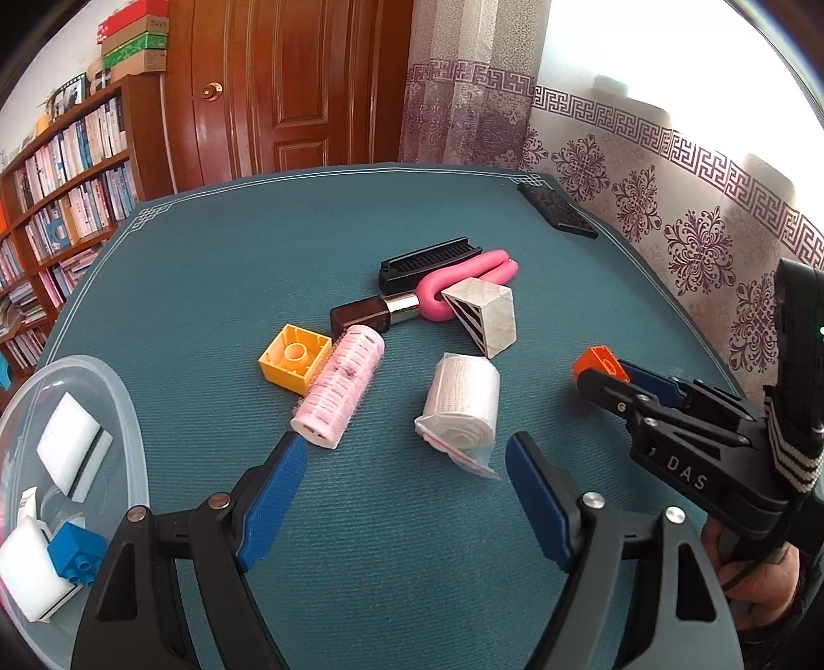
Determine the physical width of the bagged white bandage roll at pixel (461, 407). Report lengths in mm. about 37 mm
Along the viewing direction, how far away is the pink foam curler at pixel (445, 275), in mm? about 227 mm
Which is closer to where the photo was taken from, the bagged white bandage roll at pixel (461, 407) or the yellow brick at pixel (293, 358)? the bagged white bandage roll
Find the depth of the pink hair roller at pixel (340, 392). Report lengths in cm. about 15.5 cm
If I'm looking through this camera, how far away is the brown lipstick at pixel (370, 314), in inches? about 7.9 in
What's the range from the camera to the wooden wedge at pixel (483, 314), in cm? about 19.0 cm
